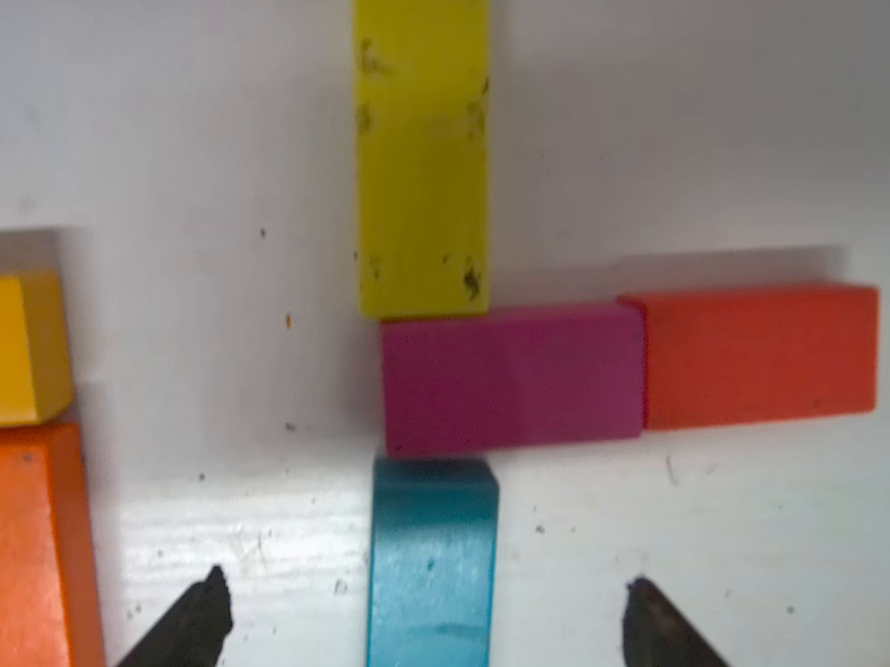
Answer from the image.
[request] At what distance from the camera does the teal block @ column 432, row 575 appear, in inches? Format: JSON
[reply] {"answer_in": 5.0}
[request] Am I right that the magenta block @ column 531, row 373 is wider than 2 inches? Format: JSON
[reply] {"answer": false}
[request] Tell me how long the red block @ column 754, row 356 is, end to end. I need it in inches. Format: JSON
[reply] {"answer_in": 2.2}
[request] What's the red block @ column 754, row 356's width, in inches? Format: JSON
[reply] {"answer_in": 1.2}
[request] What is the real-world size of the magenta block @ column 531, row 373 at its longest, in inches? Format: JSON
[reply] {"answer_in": 2.3}
